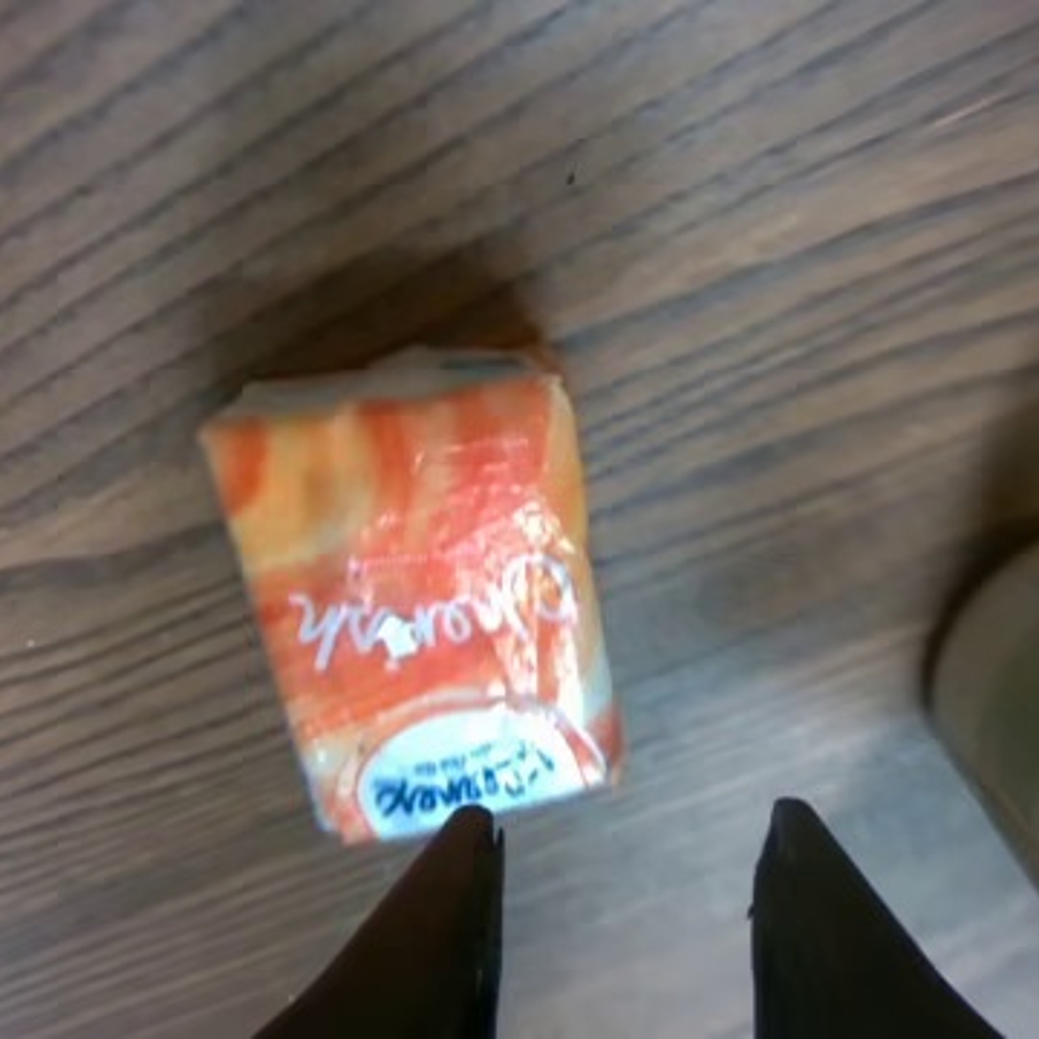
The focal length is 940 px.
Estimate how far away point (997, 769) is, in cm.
15.8
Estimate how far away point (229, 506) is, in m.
0.13
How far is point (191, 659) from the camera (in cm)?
17.1
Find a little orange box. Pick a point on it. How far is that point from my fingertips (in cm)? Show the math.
Where the fingertips would meet: at (605, 853), depth ~ 9.5 cm
Little orange box: at (425, 593), depth ~ 13.9 cm
Ahead = object depth - fingertip depth = 13.9 - 9.5 = 4.4 cm
Right of the fingertips ~ -2.7 cm
Down from the fingertips ~ -2.3 cm
Total distance = sqrt(ahead**2 + right**2 + down**2) = sqrt(4.4**2 + (-2.7)**2 + (-2.3)**2) = 5.7 cm
